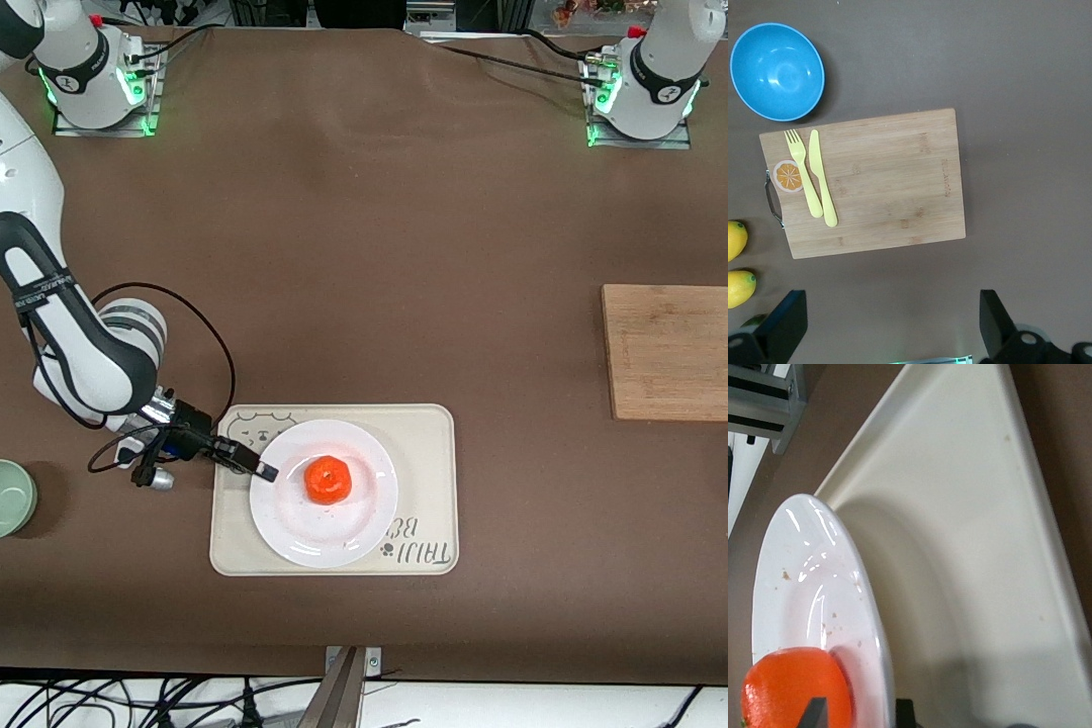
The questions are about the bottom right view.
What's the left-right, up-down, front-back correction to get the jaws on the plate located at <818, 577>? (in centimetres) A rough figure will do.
I'd say 4 centimetres left, 6 centimetres up and 10 centimetres forward.
